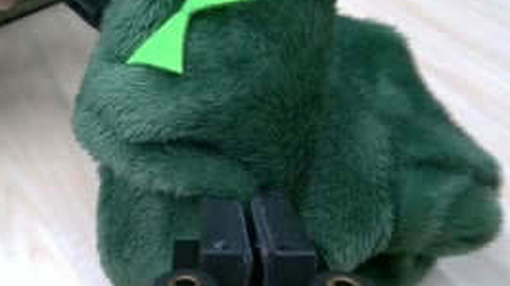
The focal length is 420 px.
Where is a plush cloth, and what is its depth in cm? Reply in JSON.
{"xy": [273, 119], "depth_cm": 9.4}
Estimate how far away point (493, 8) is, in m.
0.237
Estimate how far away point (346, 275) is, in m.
0.071
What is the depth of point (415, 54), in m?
0.225
